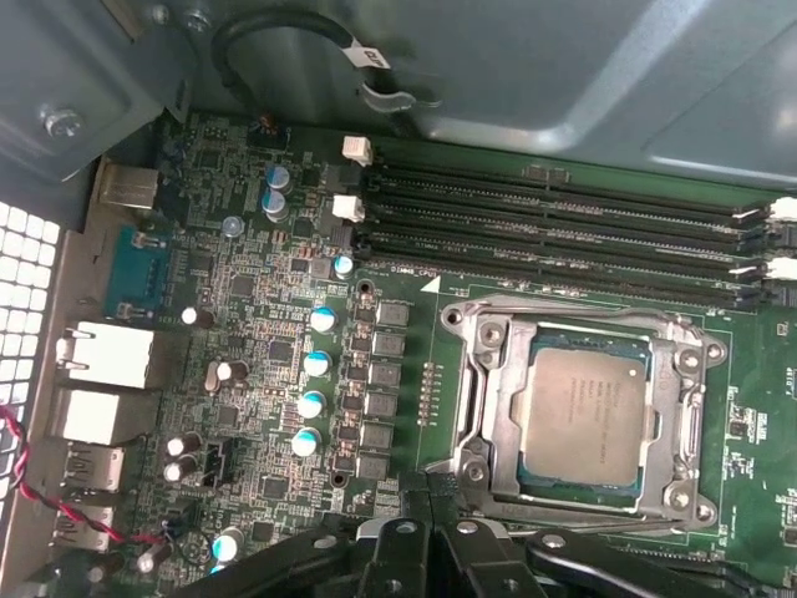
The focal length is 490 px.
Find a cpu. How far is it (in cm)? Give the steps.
Position in the image: (583, 417)
Edges: (574, 482), (592, 351)
Apparent size = sqrt((592 - 574)**2 + (482 - 351)**2) = 132 px
True size ~ 4.5 cm
Distance from the camera = focal length * true size / apparent size = 490 * 4.5 / 132 = 16.7 cm
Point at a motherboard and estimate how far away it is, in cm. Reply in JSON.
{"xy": [250, 360], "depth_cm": 17.5}
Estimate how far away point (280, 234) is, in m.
0.178
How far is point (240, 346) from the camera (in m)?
0.175
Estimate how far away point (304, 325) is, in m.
0.176
